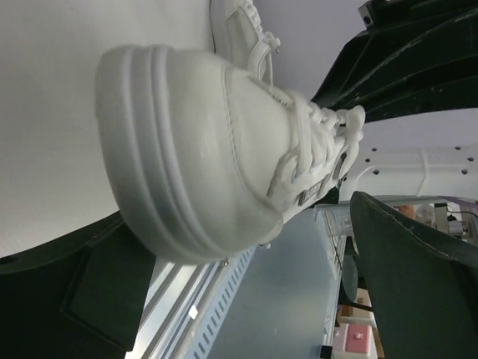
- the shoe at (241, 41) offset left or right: left: 2.1 centimeters
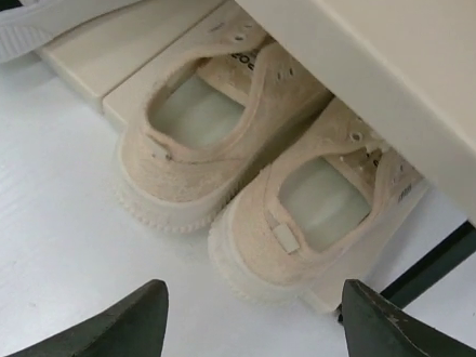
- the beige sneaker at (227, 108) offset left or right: left: 2.0 centimeters
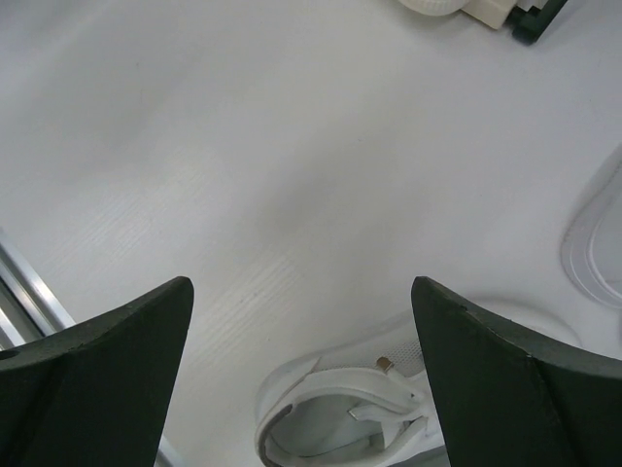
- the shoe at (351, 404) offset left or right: right: 3.1 centimeters
